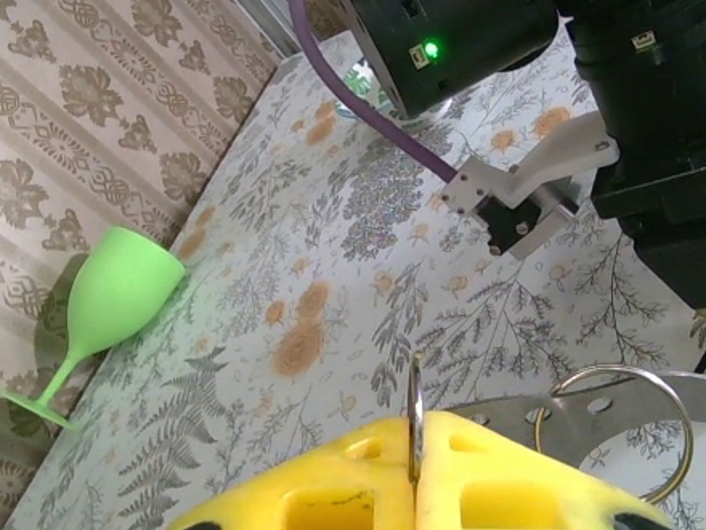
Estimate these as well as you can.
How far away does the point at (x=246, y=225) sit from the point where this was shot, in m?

0.624 m.

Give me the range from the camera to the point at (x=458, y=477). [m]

0.072 m.

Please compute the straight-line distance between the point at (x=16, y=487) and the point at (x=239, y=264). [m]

0.270 m.

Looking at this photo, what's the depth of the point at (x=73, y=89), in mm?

662 mm.

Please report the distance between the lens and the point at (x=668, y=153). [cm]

21.0 cm.

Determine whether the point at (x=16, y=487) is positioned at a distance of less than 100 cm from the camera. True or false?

True.

